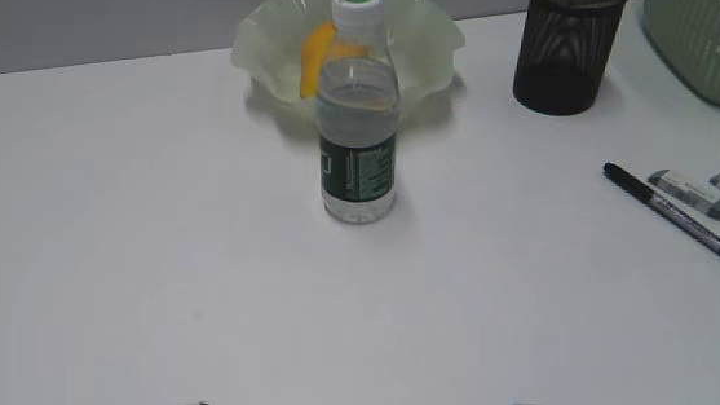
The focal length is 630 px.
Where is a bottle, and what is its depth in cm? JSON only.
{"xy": [358, 96], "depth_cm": 42.5}
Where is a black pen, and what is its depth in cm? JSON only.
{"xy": [636, 188], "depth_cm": 51.7}
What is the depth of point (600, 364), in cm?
41.6
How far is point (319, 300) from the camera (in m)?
0.454
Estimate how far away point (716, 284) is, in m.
0.459
